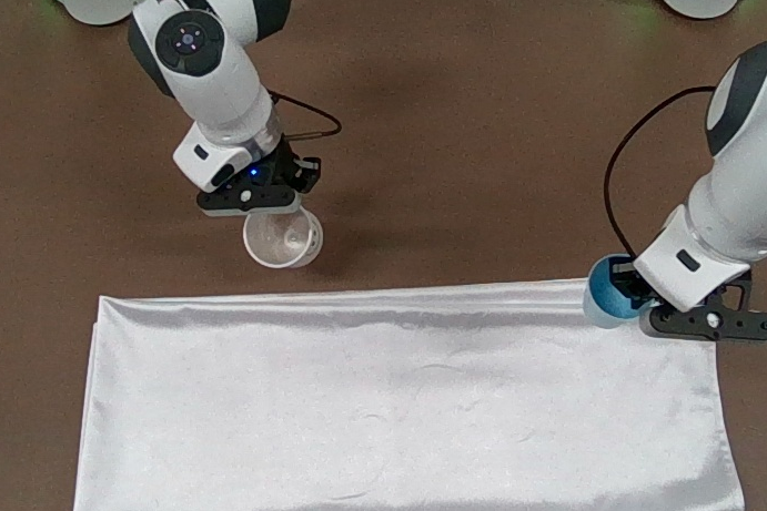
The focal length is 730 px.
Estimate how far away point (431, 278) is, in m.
1.11
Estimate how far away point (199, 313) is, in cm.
107.7
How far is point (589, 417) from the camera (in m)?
1.02
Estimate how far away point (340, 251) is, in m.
1.12
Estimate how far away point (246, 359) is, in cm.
106.5
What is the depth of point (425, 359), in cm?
106.0
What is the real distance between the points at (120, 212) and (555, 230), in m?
0.68
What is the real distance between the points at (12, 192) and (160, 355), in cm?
37.9
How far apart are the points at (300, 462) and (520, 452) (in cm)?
30.4
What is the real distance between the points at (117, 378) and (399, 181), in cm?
51.2
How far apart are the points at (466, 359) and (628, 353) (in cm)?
23.3
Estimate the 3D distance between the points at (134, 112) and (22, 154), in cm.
19.2
